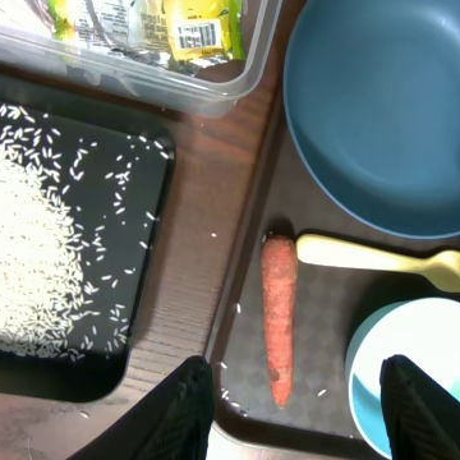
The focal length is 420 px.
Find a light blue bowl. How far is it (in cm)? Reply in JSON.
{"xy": [431, 330], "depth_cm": 31.7}
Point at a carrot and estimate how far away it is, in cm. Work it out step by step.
Pixel: (280, 262)
Endpoints: (279, 237), (279, 406)
Span in pixels = 406 - 237 = 169 px
Physical span ≈ 12.8 cm
Depth = focal length * physical span / span in pixels = 420 * 12.8 / 169 = 31.8 cm
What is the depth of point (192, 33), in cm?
28.6
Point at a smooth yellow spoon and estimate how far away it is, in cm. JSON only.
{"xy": [452, 270], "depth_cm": 33.2}
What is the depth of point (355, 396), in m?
0.303
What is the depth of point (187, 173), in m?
0.305
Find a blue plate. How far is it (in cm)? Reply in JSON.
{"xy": [419, 97], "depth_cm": 33.4}
